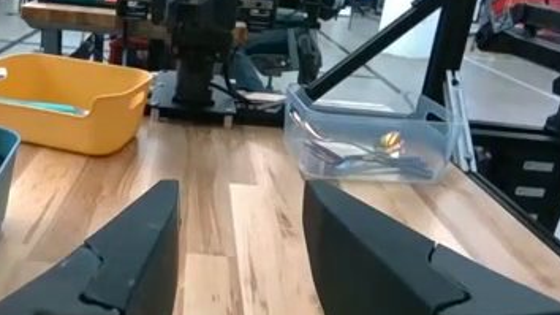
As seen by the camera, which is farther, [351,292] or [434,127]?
[434,127]

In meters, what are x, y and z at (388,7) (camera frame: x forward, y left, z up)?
(4.623, -0.939, 1.333)

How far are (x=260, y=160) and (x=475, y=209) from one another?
9.90 inches

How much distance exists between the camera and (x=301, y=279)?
1.434 ft

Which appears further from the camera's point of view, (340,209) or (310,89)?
(310,89)

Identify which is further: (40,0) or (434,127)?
(40,0)

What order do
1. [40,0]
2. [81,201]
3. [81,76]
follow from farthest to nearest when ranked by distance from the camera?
[40,0] > [81,76] > [81,201]

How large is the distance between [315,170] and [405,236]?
21.75 inches

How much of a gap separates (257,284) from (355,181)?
25.8 centimetres

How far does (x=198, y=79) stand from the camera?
2.441 feet

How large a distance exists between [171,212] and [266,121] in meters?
0.701

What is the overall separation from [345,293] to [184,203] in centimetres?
44.6

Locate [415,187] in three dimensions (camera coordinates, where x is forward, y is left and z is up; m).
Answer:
(0.653, -0.159, -0.034)

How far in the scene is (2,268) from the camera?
0.373 m

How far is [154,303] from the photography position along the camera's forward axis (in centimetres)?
7.4

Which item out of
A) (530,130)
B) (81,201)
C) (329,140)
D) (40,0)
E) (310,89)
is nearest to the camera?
(81,201)

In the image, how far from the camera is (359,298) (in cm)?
8.4

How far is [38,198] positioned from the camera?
476mm

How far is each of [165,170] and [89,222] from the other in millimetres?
144

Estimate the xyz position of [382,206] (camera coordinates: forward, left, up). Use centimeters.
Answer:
(59.0, -10.8, -5.2)

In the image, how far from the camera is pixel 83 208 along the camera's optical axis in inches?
18.72

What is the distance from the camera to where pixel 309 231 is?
10.6 cm

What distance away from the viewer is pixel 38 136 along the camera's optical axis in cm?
57.1
